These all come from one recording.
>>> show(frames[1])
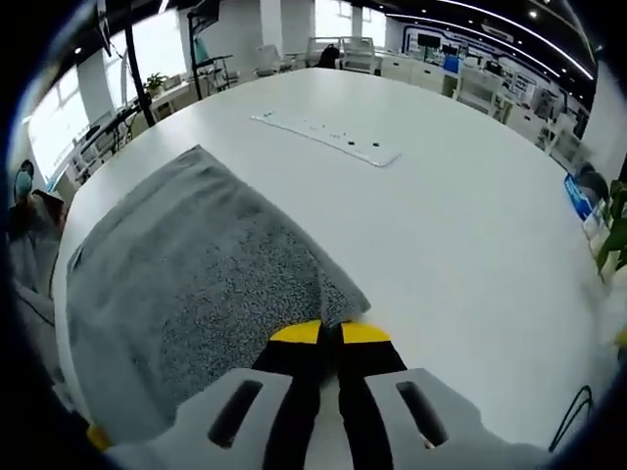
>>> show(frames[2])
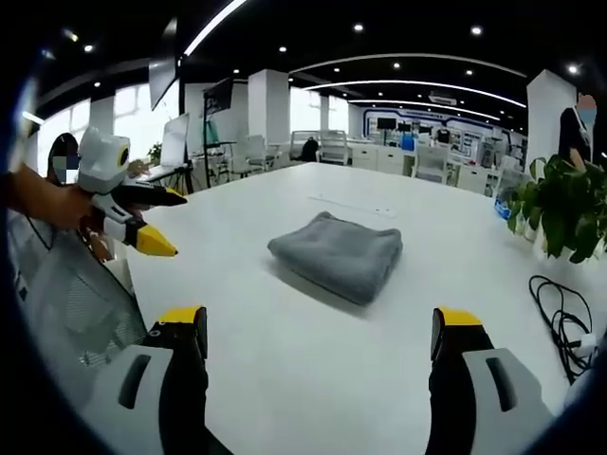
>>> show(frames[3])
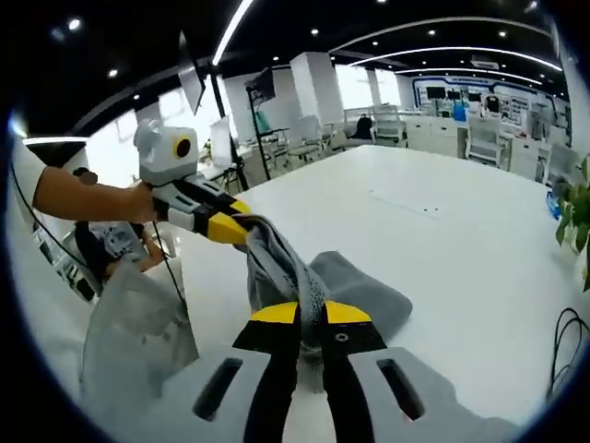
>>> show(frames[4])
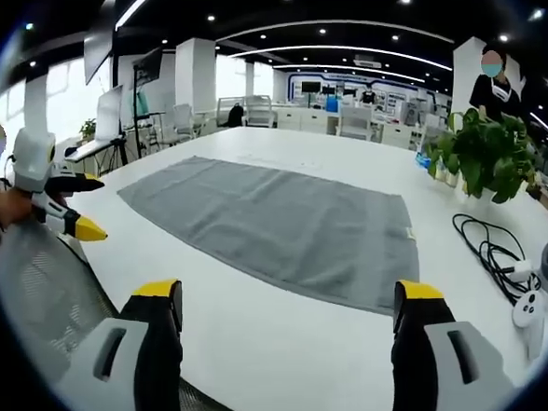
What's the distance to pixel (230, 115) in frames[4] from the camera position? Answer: 2971 mm
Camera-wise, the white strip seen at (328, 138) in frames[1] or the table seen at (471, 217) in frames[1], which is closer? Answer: the table
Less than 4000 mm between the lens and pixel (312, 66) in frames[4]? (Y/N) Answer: N
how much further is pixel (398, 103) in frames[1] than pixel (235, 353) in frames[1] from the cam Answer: 304 mm
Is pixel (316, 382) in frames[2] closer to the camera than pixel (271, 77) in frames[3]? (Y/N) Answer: Y
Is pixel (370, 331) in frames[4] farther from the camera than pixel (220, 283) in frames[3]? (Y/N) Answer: N
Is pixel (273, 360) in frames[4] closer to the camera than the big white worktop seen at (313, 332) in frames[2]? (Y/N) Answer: Y
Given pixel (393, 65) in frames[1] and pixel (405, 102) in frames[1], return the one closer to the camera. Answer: pixel (405, 102) in frames[1]
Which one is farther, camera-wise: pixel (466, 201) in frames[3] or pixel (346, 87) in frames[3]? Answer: pixel (346, 87) in frames[3]
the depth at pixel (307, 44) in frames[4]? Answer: 4313 mm
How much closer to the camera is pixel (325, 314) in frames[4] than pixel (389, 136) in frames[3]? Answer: 2576 mm
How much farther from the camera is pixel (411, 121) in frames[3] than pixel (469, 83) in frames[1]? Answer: 985 mm
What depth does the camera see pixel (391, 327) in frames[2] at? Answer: 217 mm
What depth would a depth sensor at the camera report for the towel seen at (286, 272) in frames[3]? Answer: 143 mm
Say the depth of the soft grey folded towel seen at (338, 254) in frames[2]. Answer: 308 mm
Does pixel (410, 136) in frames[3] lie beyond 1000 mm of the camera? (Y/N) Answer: Y
